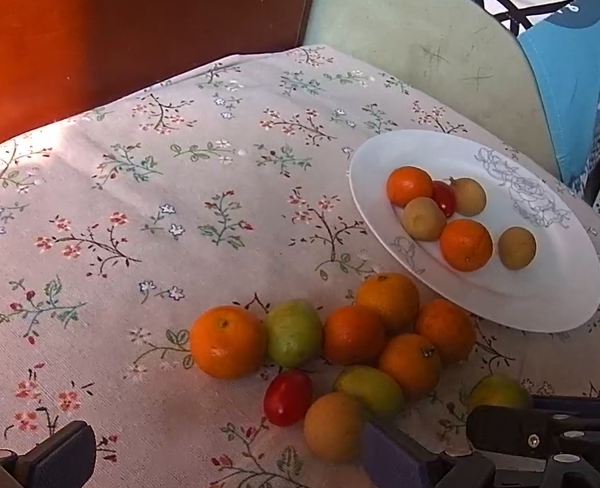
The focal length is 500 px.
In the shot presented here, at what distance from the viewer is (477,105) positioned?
0.462 meters

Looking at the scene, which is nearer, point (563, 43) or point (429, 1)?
point (563, 43)

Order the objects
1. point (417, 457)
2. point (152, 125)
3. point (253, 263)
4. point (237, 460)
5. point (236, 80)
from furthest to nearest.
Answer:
point (236, 80) > point (152, 125) > point (253, 263) > point (237, 460) > point (417, 457)

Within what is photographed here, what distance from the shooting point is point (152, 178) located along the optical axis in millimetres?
310

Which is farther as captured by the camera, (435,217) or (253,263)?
(435,217)

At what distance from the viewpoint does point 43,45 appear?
301 mm

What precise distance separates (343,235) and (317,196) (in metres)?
0.042

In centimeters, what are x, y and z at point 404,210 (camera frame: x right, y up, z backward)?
(6.9, 2.3, -32.7)

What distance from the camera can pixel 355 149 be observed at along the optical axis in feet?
1.270

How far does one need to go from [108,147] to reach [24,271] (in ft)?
0.412

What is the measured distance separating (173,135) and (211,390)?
0.212m

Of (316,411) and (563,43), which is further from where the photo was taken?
(563,43)

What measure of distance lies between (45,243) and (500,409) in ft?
0.786

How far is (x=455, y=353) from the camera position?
0.237m

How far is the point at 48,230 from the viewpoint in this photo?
0.255m

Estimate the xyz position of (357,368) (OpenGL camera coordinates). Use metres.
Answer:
(0.026, -0.054, -0.213)

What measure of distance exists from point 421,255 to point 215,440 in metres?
0.167

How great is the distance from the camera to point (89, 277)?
0.774 ft

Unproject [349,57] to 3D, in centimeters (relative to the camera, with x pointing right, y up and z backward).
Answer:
(5.8, 20.2, -51.4)

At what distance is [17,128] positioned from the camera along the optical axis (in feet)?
1.048

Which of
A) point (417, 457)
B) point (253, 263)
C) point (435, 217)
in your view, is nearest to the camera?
point (417, 457)

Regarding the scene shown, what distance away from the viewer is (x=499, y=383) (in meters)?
0.205

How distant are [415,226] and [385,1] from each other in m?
0.298
